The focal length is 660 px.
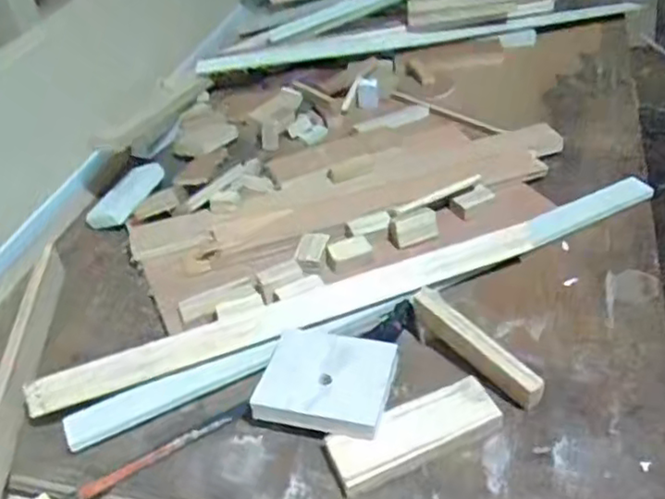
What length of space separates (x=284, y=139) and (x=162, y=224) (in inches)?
9.39

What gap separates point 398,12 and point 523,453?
86.6 centimetres

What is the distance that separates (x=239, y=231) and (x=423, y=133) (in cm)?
27.3

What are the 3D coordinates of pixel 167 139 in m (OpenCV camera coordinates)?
(-0.227, -0.152, 0.913)

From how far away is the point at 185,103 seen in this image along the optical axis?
38.11 inches

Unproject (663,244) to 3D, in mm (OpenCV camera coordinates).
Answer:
(1047, -16, 2078)

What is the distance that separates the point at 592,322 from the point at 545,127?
0.309m

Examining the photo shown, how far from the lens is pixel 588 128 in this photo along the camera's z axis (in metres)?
0.868

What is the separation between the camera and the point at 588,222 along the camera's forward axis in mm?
681

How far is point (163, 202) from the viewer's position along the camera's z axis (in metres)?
0.754

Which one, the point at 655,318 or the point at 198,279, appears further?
the point at 198,279

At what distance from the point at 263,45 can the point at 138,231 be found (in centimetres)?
60.7

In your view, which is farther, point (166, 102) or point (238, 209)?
point (166, 102)

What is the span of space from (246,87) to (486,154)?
441mm

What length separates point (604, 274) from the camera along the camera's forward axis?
25.55 inches

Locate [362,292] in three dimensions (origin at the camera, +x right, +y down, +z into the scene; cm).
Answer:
(2.7, 3.9, 60.6)

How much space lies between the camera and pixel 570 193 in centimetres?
75.4

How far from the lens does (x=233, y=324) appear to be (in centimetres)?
58.6

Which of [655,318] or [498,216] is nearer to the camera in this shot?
[655,318]

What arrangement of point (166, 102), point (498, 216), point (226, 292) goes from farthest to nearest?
point (166, 102), point (498, 216), point (226, 292)

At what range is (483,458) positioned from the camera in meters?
0.496

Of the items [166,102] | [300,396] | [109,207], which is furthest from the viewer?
[166,102]

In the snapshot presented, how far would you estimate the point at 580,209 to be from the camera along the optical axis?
689 mm
